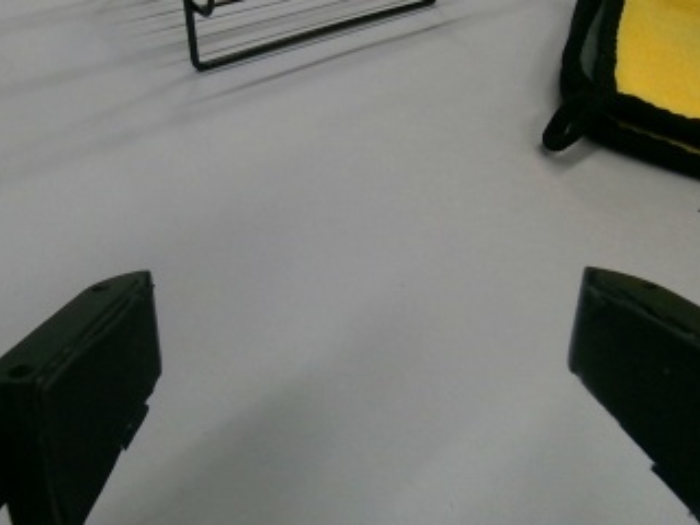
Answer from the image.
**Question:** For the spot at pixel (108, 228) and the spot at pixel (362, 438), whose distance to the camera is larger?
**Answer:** the spot at pixel (108, 228)

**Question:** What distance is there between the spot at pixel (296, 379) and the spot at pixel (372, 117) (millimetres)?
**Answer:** 151 mm

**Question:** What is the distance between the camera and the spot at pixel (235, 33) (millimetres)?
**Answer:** 278 mm

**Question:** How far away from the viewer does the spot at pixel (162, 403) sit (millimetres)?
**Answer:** 135 mm

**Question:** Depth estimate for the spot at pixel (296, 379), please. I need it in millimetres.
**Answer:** 147 mm

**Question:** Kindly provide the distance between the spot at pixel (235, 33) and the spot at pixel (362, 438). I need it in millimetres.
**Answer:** 245 mm

